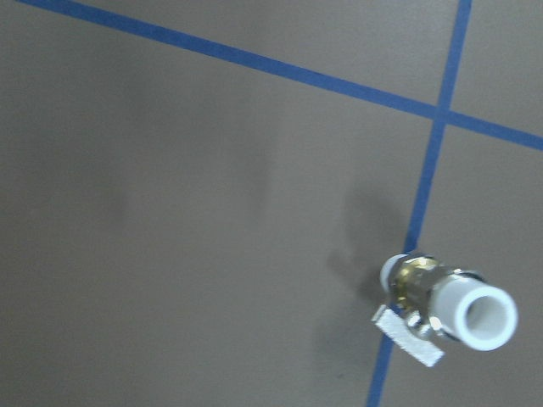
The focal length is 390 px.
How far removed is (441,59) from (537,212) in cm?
13.9

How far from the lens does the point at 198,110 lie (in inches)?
10.94

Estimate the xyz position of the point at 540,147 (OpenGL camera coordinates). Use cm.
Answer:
(20.7, 4.5, -30.1)

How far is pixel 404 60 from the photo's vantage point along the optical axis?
28.9 centimetres

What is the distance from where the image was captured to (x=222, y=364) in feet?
0.946

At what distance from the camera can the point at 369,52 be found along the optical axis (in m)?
0.286

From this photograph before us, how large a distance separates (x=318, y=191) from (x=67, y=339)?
20.8cm

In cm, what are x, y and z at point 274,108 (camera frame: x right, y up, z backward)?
(0.2, 6.9, -28.2)

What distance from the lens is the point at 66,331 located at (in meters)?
0.277

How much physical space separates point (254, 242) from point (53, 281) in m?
0.143

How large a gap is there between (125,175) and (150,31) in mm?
101

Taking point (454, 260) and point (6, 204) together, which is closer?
point (6, 204)

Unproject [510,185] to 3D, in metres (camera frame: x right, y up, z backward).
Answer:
(0.183, 0.015, -0.300)

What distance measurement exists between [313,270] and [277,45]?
0.164 meters

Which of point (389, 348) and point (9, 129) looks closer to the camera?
point (9, 129)

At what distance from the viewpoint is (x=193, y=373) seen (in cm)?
28.7

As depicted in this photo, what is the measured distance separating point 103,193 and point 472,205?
27.0 cm

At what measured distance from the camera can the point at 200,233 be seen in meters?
0.282

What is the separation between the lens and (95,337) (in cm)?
27.9

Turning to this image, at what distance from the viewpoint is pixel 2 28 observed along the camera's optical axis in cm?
26.4
